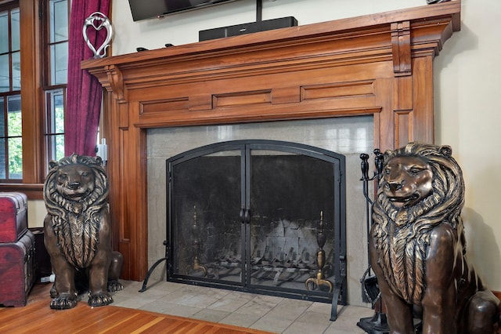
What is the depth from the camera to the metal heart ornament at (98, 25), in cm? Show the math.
Edge pixels: (97, 11), (97, 58)
True size parallel to the image plane ≈ 35.1 cm
Apparent size = 58 - 11 = 47 px
Focal length ≈ 420 px
Depth = focal length · true size / apparent size = 420 · 35.1 / 47 = 313.7 cm
